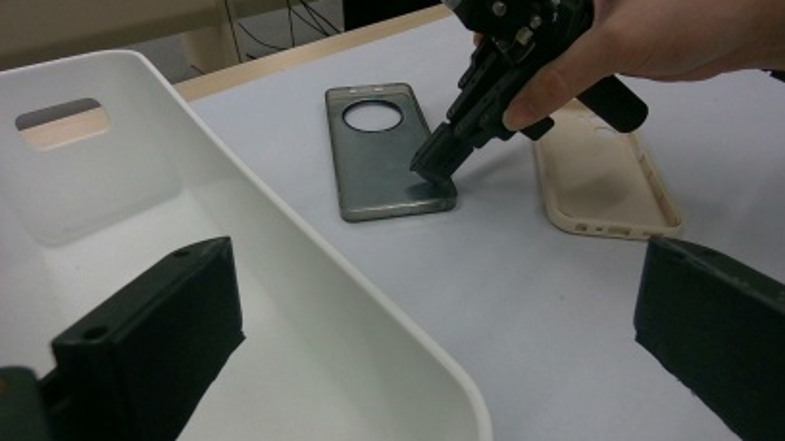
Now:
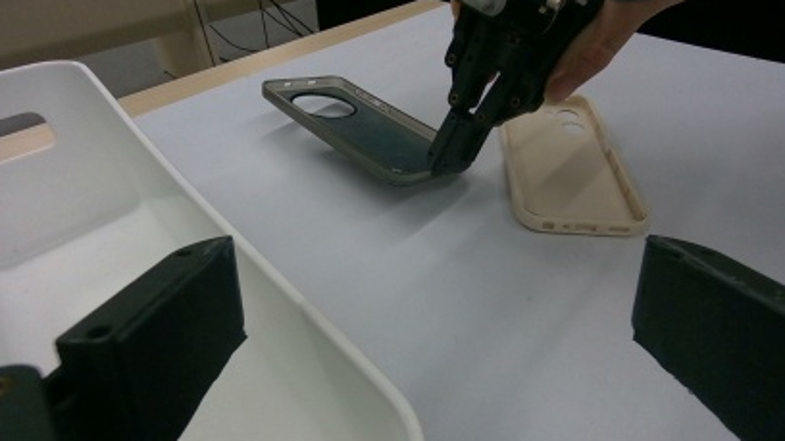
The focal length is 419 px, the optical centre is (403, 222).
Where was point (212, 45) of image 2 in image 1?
[239, 41]
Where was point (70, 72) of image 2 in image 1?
[129, 60]
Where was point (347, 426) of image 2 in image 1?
[390, 409]
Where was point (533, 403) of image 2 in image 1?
[567, 400]
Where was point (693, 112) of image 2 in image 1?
[729, 121]
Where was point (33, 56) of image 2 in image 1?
[70, 48]
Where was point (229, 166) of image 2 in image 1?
[266, 158]
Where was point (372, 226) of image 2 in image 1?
[406, 221]
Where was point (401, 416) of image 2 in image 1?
[466, 393]
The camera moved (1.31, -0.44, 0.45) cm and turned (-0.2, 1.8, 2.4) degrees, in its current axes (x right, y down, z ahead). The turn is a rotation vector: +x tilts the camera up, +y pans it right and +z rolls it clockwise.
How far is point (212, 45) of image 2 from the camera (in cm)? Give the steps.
Same point in image 1: (239, 41)
Lens distortion: small
Corrected for the turn = (239, 41) rotated by (0.2, -1.8, -2.4) degrees = (216, 44)
Disparity in x = 216 - 212 = 4 px, too small to triangulate
Depth by eye ≈ 159.5 cm
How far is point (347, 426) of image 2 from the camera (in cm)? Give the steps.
Same point in image 1: (390, 409)
Lens distortion: small
Corrected for the turn = (390, 409) rotated by (0.2, -1.8, -2.4) degrees = (385, 408)
Disparity in x = 385 - 347 = 38 px
Pixels from centre = 385 - 403 = -18 px
Depth = (focal length × move right - pixels from centre × move ahead) / disparity = (419 × 1.31 - (-18) × 0.45) / 38 = (548.89 - (-8.1)) / 38 = 556.99 / 38 = 14.7 cm
